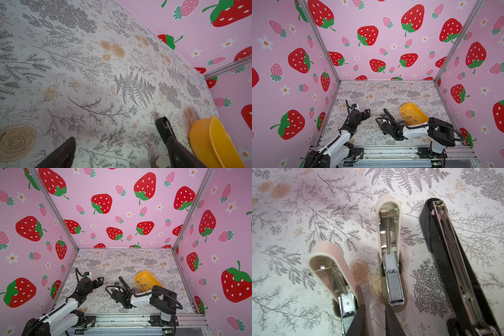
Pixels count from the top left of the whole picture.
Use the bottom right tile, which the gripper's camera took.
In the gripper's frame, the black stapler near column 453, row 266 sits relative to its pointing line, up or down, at 3 cm up.
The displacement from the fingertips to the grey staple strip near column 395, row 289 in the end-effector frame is 2 cm to the right, 1 cm up and 2 cm forward.
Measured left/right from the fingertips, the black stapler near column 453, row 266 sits 8 cm to the right.
